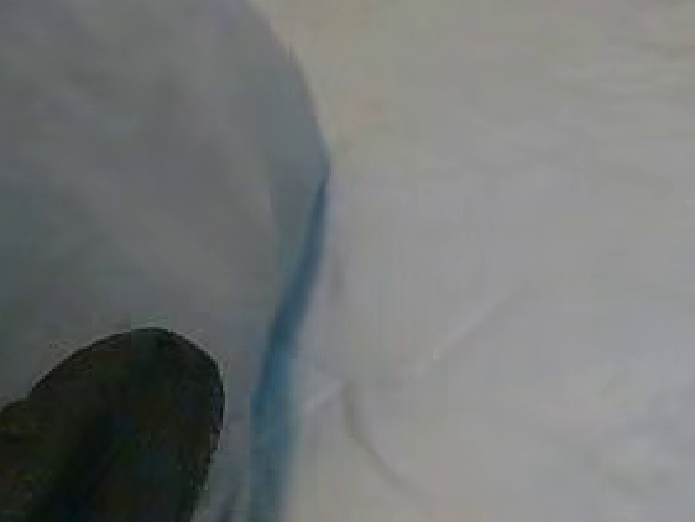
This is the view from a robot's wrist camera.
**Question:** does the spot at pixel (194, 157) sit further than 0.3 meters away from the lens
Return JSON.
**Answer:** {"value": true}

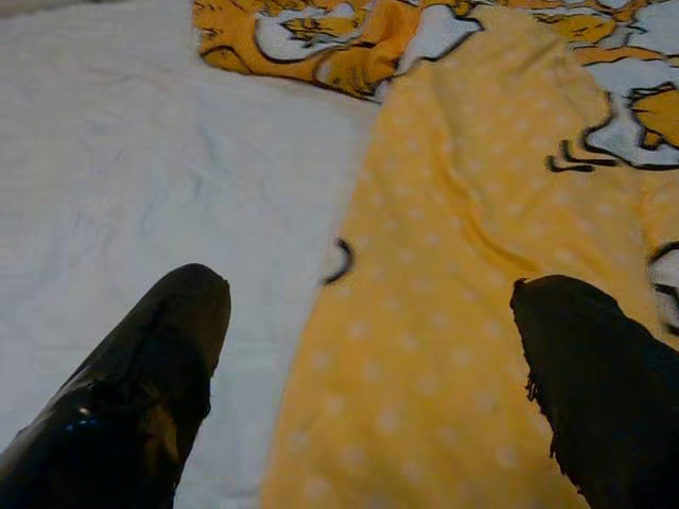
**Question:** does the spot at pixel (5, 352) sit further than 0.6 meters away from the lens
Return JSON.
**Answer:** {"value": false}

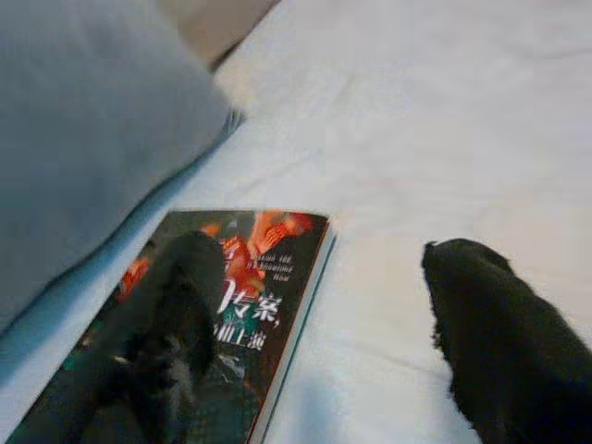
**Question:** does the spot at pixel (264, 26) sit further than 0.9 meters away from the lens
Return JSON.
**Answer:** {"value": false}

